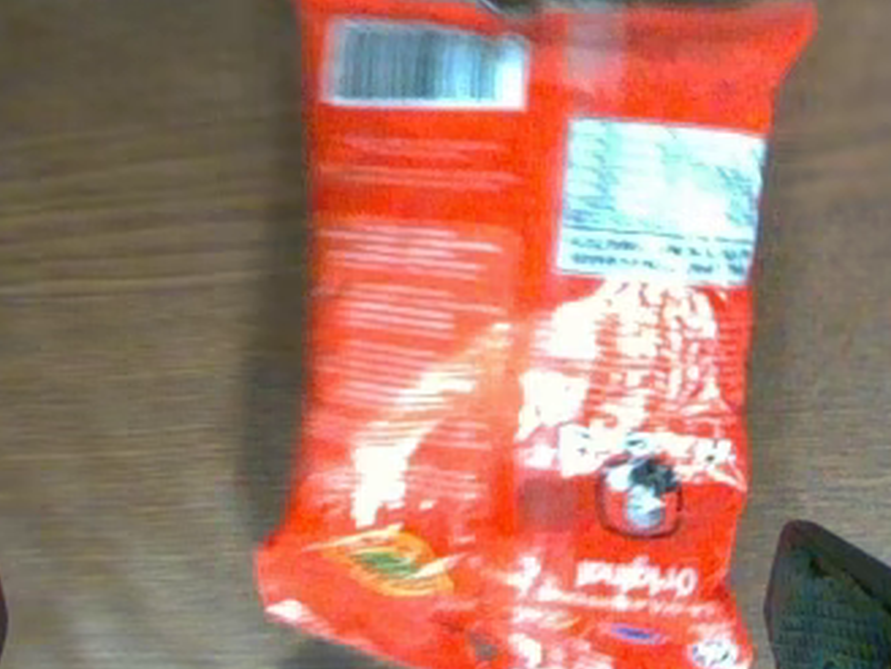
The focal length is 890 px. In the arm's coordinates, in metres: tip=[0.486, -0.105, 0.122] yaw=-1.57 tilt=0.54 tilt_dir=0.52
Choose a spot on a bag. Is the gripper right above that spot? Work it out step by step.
Bag: at (501, 547)
Where the gripper would land: (509, 433)
Gap right in the picture ≈ -0.002 m
Gap up in the picture ≈ -0.024 m
Picture right, in the arm's axes = (cos(yaw), sin(yaw)) = (cos(-1.57), sin(-1.57)) = (0.001, -1.000)
Picture up, in the arm's axes = (-sin(yaw), cos(yaw)) = (1.000, 0.001)
Move = gap right * picture right + gap up * picture up = -0.002 * (0.001, -1.000) + (-0.024) * (1.000, 0.001) = (-0.024, 0.002) m
New position = tip + move = (0.486, -0.105) + (-0.024, 0.002) = (0.462, -0.103) m
Length of the move = sqrt((-0.024)^2 + 0.002^2) = 0.024 m
Lined up (within 0.02 m)? 0.024 >= 0.02, so no
